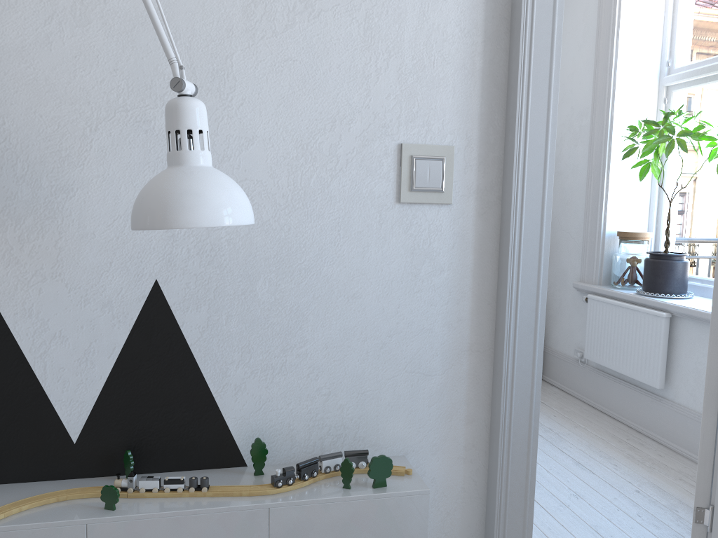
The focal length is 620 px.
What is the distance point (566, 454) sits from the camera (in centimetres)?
307

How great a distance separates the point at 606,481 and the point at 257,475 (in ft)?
6.63

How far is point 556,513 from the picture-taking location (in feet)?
8.10

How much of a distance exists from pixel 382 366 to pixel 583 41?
336 cm

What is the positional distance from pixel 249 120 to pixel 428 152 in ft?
1.27

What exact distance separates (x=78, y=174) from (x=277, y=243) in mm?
410

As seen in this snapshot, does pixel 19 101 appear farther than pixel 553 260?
No

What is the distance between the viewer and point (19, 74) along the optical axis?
1.17m

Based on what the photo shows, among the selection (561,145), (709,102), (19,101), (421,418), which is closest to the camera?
(19,101)

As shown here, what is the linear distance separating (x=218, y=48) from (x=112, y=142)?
0.28m

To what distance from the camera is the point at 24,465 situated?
125cm

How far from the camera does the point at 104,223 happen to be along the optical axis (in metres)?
1.23

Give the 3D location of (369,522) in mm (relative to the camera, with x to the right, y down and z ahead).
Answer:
(20, 500, 1247)

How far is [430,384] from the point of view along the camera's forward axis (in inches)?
56.5

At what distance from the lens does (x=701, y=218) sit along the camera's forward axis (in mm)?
3481

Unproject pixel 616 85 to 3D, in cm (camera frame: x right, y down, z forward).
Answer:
(152, -111, 367)

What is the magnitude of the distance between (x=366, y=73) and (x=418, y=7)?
18 centimetres

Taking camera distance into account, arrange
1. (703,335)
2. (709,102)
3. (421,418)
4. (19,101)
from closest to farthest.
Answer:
(19,101) < (421,418) < (703,335) < (709,102)

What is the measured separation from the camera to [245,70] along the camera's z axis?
49.7 inches

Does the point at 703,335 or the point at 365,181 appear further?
the point at 703,335

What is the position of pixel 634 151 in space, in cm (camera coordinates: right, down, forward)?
(155, -69, 349)

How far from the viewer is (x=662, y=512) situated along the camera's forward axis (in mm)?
2496

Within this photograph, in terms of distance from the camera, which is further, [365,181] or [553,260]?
[553,260]
